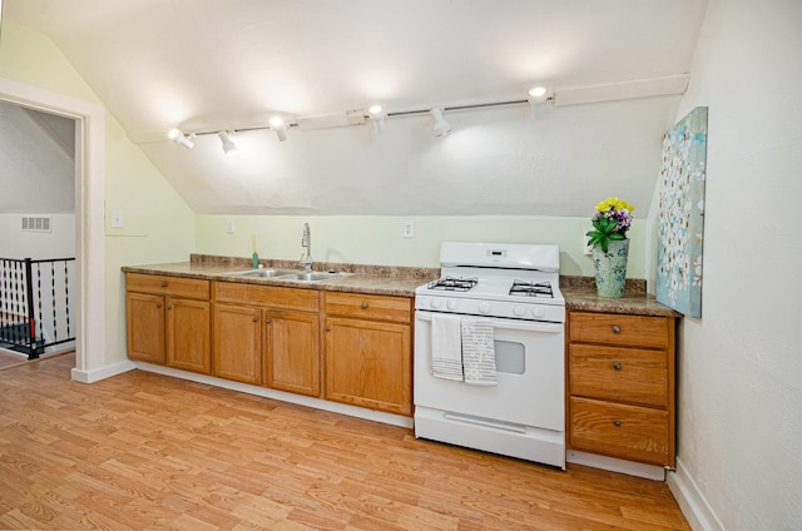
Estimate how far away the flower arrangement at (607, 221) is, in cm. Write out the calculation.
Opposite edges: (620, 198), (602, 251)
Real size ≈ 28.8 cm
Size in the image = √((620 - 602)² + (251 - 198)²) = 56 px
Focal length ≈ 410 px
Depth = focal length × real size / size in the image = 410 × 28.8 / 56 = 210.9 cm
